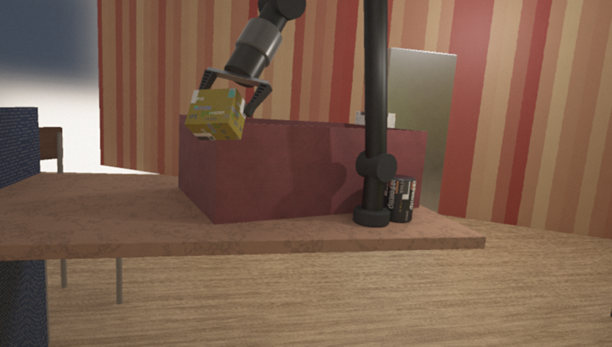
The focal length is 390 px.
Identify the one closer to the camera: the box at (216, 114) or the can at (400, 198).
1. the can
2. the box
2

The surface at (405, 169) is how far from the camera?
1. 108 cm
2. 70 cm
1

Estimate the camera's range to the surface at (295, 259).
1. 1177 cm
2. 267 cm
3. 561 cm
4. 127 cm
2

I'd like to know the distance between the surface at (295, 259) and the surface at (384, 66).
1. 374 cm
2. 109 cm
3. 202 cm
3

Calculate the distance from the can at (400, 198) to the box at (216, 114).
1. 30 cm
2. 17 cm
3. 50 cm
3

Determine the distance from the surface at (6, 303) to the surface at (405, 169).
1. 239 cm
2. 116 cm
2

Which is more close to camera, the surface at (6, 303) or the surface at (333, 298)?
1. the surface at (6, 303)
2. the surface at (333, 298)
1

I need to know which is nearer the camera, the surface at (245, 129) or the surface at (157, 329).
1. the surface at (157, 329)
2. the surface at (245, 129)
2

